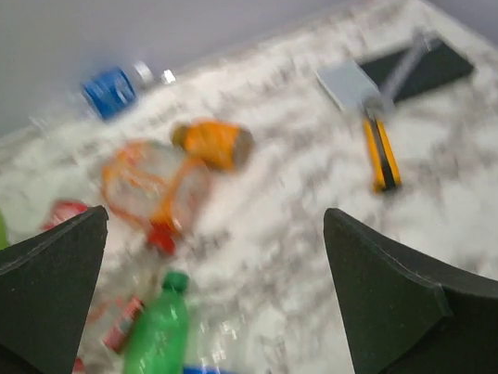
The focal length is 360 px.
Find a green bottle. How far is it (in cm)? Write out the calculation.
Pixel: (155, 354)
Edge pixels: (135, 327), (187, 337)
Apparent size = √((187 - 135)² + (337 - 327)²) = 53 px
True size ≈ 5.6 cm
Depth = focal length × true size / apparent size = 360 × 5.6 / 53 = 38.0 cm
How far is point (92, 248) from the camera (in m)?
0.134
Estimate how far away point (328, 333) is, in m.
0.404
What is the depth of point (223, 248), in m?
0.476
